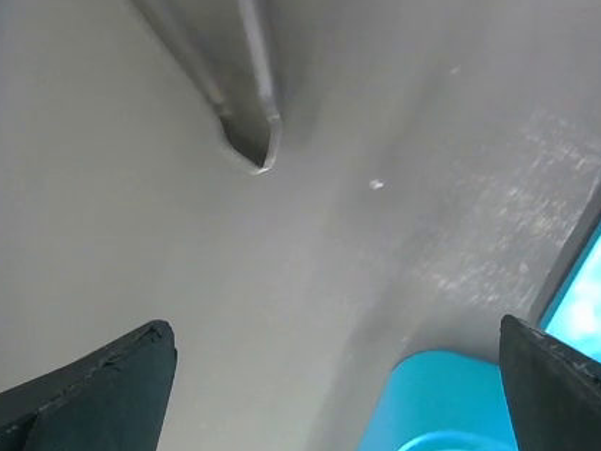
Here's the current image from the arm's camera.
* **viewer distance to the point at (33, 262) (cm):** 25
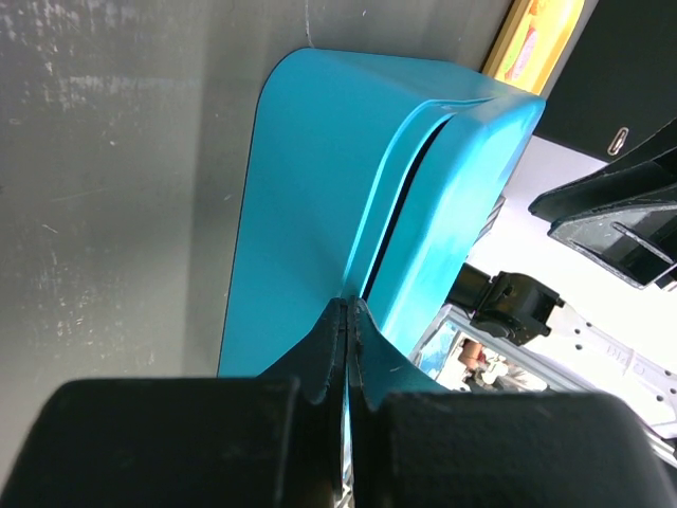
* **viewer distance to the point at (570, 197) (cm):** 25
